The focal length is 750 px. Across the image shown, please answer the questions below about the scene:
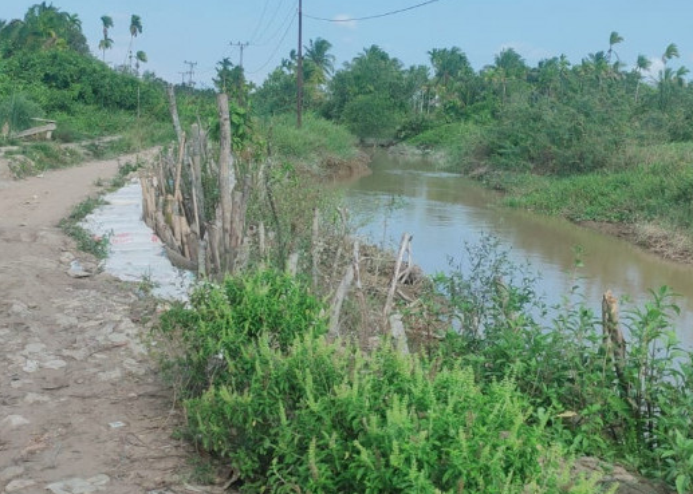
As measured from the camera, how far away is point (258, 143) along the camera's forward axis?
11.4m

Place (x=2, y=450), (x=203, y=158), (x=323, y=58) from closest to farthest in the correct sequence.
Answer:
(x=2, y=450) < (x=203, y=158) < (x=323, y=58)

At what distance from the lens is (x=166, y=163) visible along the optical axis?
9567mm

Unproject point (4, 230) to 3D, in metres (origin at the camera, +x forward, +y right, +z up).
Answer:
(7.60, -3.49, 0.17)

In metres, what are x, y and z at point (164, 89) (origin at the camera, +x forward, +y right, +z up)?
(39.33, -9.69, 8.41)

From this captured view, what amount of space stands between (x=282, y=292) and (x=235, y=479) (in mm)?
995

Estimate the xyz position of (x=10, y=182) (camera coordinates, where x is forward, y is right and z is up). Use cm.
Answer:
(1275, -578, 111)

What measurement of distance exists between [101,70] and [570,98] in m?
20.8

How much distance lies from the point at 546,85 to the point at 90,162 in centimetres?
2672

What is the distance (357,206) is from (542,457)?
12.8 metres

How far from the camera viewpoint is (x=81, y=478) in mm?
3142

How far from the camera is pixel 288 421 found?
2.88m

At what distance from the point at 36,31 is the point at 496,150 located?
80.4ft

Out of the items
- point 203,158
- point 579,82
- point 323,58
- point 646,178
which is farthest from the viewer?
point 323,58

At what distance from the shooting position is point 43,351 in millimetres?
4630

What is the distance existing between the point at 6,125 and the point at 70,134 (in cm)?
416

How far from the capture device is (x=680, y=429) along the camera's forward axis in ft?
13.3

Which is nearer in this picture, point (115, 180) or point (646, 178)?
point (115, 180)

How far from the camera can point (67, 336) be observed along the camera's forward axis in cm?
494

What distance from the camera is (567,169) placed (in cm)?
2346

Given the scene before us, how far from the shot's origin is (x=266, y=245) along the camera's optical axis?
6358 mm

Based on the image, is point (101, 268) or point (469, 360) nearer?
point (469, 360)
